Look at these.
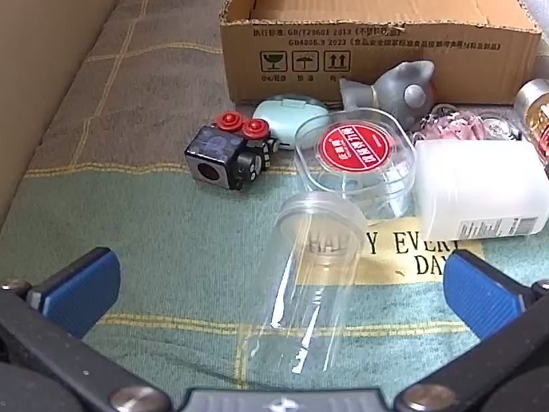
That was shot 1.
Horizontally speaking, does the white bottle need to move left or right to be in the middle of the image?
left

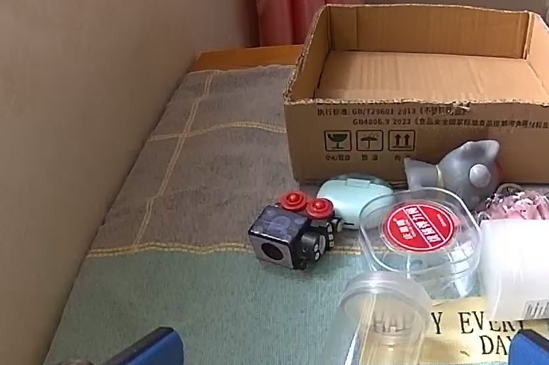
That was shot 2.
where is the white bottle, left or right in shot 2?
right

